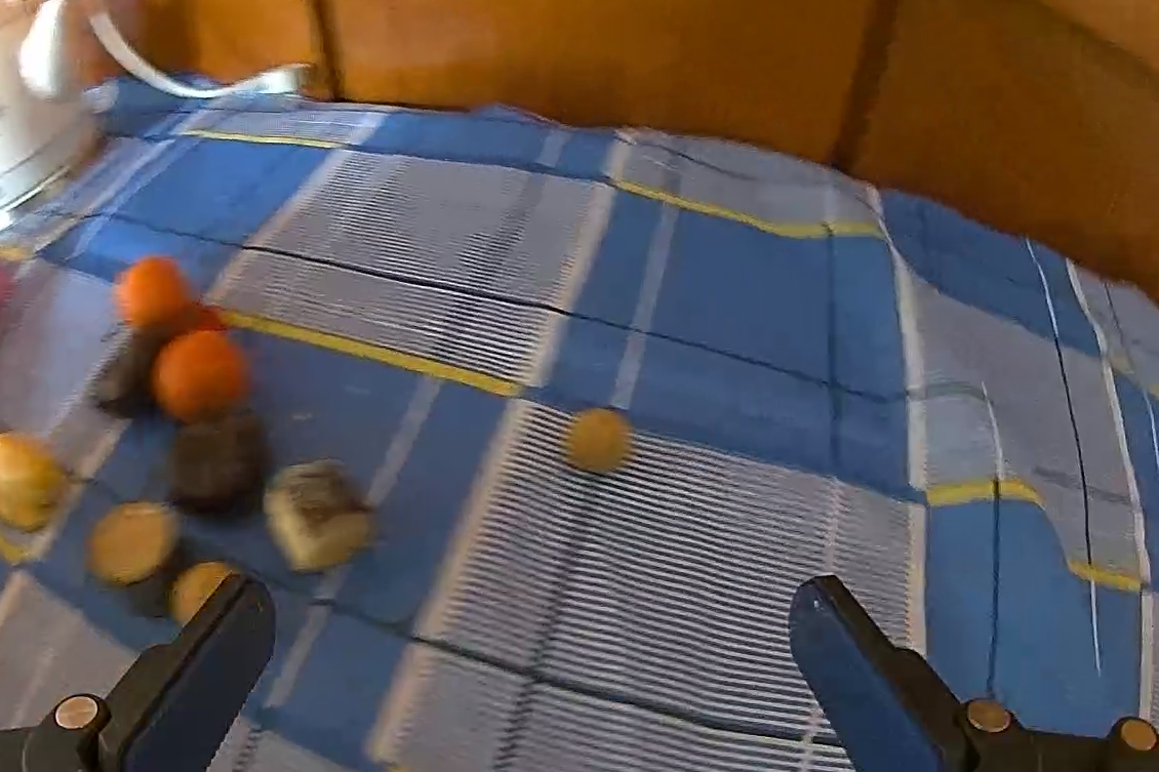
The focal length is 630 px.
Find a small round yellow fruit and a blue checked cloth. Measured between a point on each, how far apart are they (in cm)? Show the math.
Small round yellow fruit: pixel (597, 437), depth ≈ 23.0 cm
Blue checked cloth: pixel (534, 756), depth ≈ 17.0 cm
Gap in the image plane ≈ 9.7 cm
Depth gap = 23.0 − 17.0 = 6.0 cm
Distance = √(gap in the image plane² + depth gap²) = √(9.7² + 6.0²) = 11.4 cm
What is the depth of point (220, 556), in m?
0.210
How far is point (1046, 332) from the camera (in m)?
0.283
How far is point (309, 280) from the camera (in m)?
0.298
